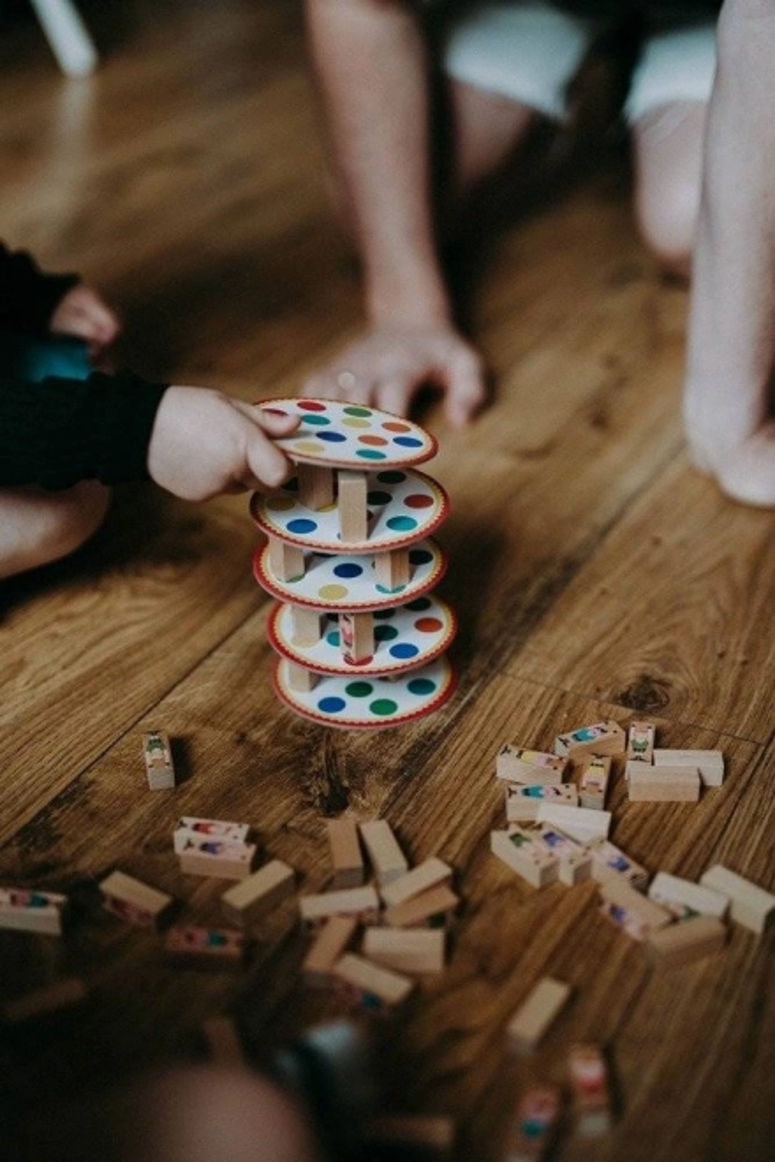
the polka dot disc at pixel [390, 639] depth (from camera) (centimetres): 103
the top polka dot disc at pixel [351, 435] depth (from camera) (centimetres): 99
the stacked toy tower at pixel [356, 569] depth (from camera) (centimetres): 102
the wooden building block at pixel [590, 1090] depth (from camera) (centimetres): 84
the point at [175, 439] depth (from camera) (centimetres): 101
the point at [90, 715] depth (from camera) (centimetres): 105
